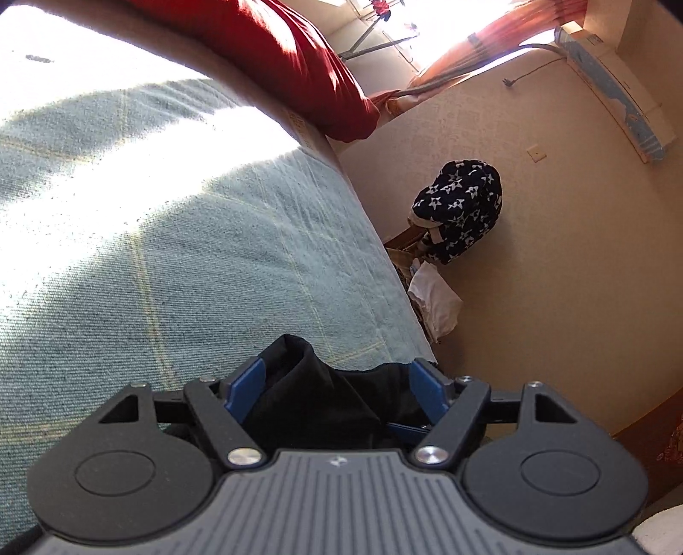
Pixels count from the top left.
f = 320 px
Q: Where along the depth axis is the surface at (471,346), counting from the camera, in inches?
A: Approx. 55.0 in
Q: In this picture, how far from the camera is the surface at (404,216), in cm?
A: Approx. 157.3 cm
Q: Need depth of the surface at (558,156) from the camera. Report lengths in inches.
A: Approx. 48.3 in
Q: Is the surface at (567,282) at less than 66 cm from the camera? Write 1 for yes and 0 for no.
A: 0
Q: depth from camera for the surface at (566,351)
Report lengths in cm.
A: Approx. 118.9 cm
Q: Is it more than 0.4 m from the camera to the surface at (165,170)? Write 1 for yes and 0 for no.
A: 0
